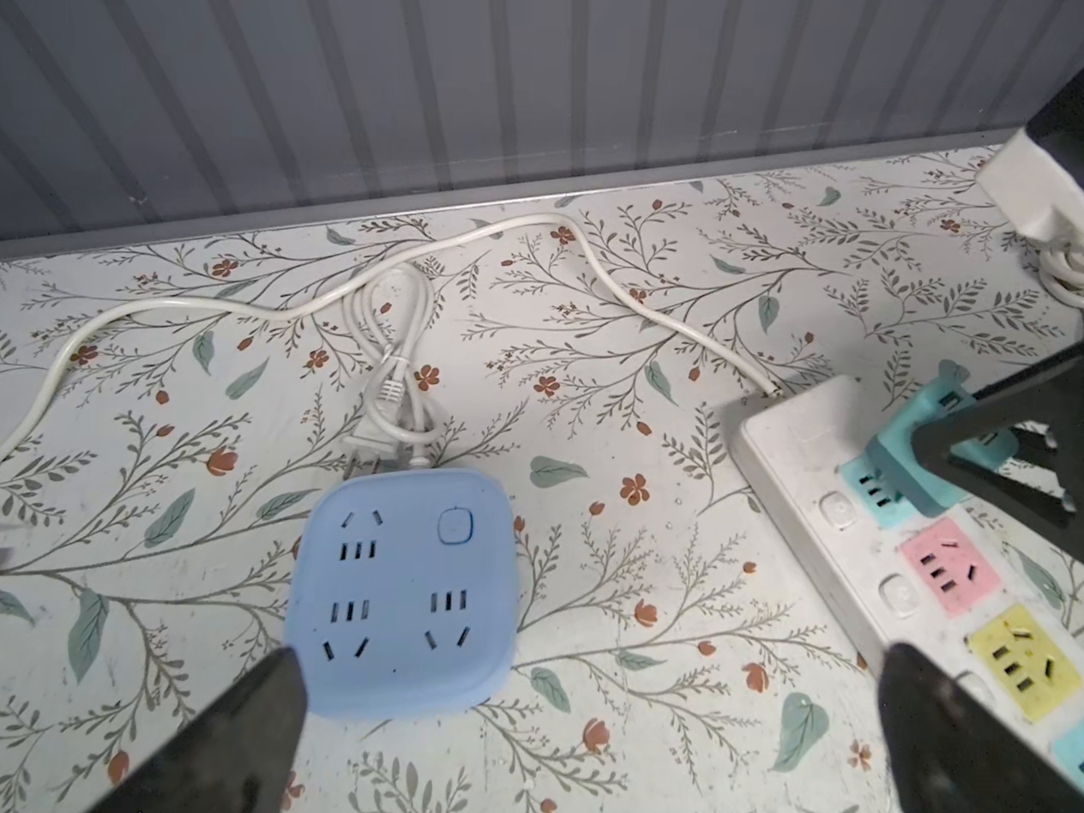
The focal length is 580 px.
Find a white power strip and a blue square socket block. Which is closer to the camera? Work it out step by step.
White power strip: at (803, 436), depth: about 30.6 cm
Blue square socket block: at (403, 604), depth: about 25.3 cm
Comparison: 25.3 < 30.6
Closer: blue square socket block
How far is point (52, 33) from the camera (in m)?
0.35
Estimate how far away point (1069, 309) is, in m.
0.41
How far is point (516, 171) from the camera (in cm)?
49.1
